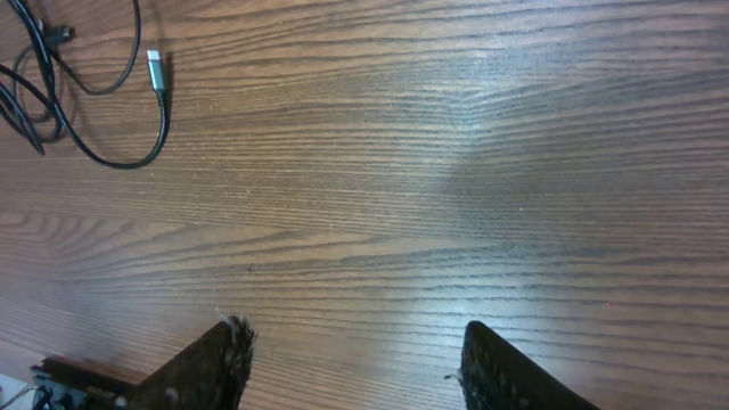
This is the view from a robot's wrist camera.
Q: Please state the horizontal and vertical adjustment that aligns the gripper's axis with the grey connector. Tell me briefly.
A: 161 millimeters to the left and 50 millimeters up to line up with the grey connector.
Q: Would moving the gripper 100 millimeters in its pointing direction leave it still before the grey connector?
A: yes
